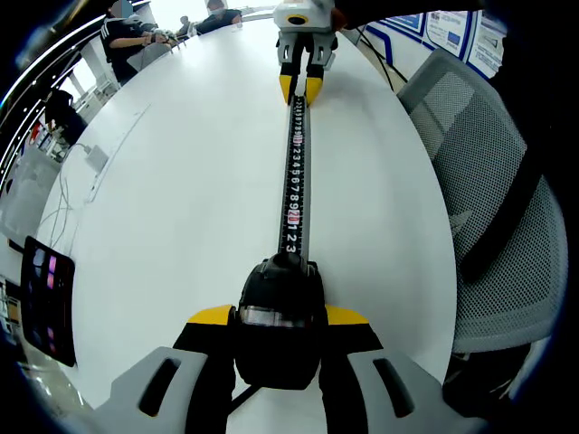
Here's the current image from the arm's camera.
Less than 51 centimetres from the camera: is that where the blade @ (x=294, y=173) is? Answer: yes
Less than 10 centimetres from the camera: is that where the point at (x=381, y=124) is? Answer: no
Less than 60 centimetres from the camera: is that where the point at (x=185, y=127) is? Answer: yes
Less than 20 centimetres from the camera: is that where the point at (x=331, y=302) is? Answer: yes
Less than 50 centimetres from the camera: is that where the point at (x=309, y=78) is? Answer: yes
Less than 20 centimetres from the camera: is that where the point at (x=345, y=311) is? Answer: yes
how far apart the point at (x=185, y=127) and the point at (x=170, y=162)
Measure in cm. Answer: 7.9 centimetres
